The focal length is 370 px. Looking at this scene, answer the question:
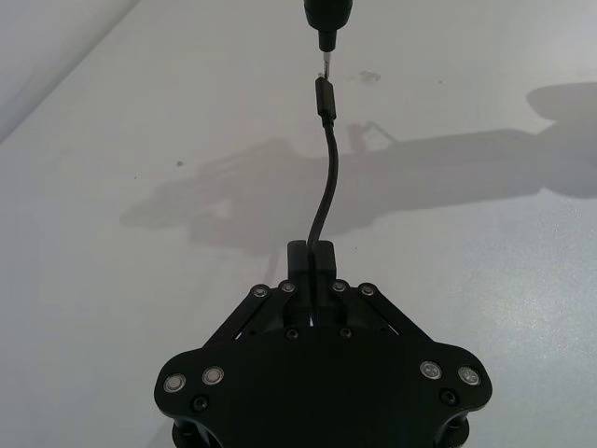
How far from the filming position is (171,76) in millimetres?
405

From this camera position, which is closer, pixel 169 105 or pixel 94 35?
pixel 169 105

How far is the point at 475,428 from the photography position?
0.185 metres

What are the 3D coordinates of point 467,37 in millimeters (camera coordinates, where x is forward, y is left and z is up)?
(368, -172, 190)

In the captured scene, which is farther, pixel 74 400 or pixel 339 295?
pixel 74 400

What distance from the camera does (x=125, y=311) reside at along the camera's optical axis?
0.255 meters

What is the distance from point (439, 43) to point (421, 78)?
0.062m

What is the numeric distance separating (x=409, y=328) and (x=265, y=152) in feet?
0.716

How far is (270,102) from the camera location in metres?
0.353

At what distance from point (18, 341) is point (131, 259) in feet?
0.315

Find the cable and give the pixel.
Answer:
(332, 178)

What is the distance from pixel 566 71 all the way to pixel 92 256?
430 millimetres

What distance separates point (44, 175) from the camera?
0.345 metres

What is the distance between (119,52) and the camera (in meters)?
0.452

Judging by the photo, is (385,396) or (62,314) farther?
(62,314)

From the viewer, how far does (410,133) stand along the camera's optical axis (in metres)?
0.306

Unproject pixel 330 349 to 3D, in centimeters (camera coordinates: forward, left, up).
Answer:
(11.3, -1.0, -3.8)

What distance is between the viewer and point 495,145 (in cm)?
28.6
